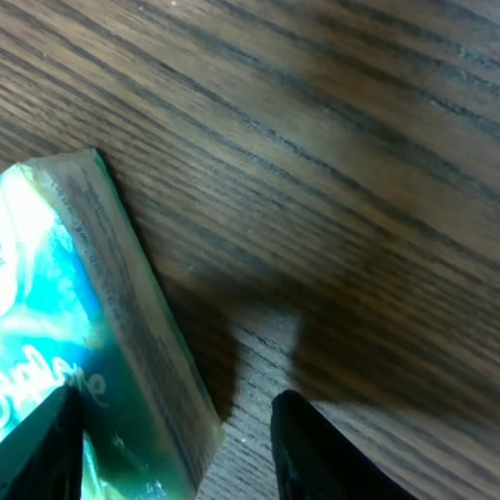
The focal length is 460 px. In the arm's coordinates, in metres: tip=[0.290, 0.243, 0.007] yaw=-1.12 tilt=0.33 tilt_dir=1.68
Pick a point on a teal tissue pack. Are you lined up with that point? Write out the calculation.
Teal tissue pack: pixel (20, 291)
Spot straight below the gripper: (188, 412)
Error right in the image ~ -0.032 m
Error up in the image ~ 0.026 m
Image right, in the arm's axes = (cos(yaw), sin(yaw)) = (cos(-1.12), sin(-1.12)) = (0.436, -0.900)
Image up, in the arm's axes = (-sin(yaw), cos(yaw)) = (0.900, 0.436)
Move = error right * image right + error up * image up = -0.032 * (0.436, -0.900) + 0.026 * (0.900, 0.436) = (0.009, 0.040) m
Goal = tip + move = (0.290, 0.243) + (0.009, 0.040) = (0.299, 0.283) m
Length of the move = sqrt(0.009**2 + 0.040**2) = 0.041 m
Lined up (within 0.02 m)? 0.041 >= 0.02, so no
